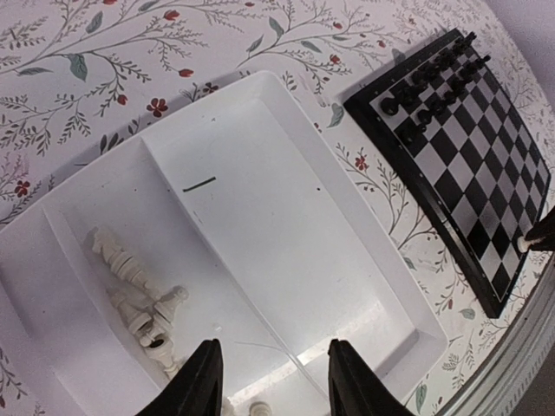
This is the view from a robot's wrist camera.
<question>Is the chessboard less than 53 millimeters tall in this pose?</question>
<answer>Yep</answer>
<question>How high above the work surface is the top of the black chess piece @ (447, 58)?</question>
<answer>It reaches 23 millimeters.</answer>
